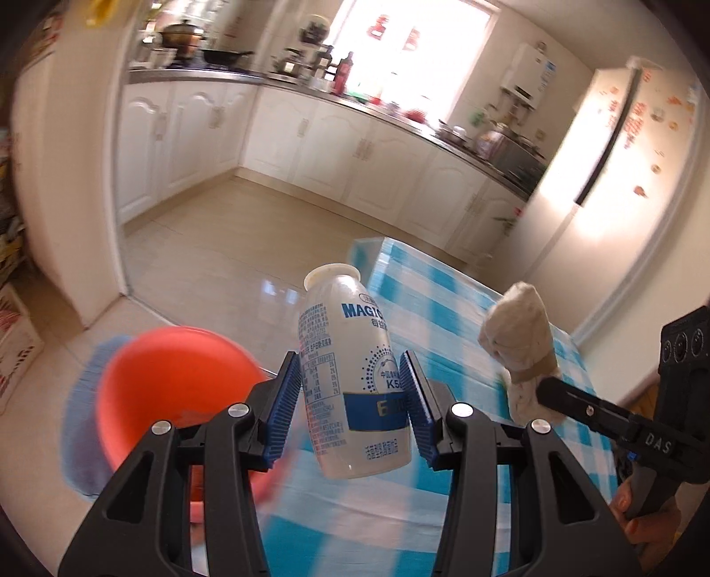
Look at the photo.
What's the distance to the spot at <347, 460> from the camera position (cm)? 8.3cm
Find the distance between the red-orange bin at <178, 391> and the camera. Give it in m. 0.304m
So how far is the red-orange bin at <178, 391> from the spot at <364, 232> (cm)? 165.1cm
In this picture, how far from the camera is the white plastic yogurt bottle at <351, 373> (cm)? 9.6cm
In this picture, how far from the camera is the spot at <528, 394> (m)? 0.137m
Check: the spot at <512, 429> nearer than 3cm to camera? no
